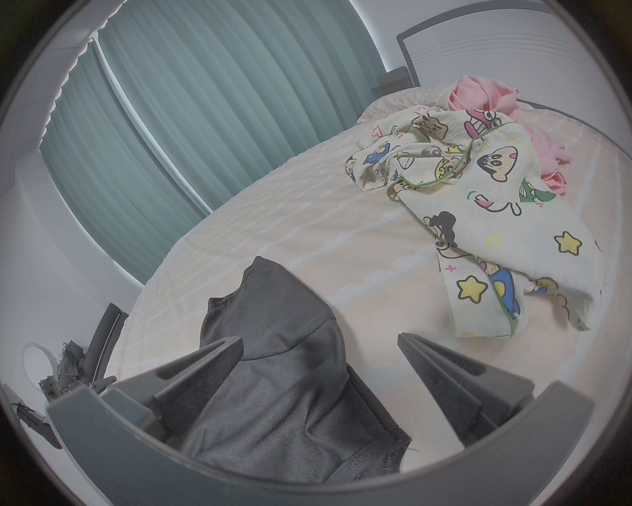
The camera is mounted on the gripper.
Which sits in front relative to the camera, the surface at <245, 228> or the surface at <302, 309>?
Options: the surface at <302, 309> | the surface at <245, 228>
the surface at <302, 309>
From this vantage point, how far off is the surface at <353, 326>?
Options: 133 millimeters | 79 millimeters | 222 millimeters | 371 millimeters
133 millimeters
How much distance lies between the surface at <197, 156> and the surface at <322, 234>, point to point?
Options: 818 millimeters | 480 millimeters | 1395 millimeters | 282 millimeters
1395 millimeters
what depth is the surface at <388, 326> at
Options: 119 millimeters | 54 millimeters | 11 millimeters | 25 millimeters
119 millimeters
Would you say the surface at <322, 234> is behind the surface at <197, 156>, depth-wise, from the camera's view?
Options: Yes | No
No
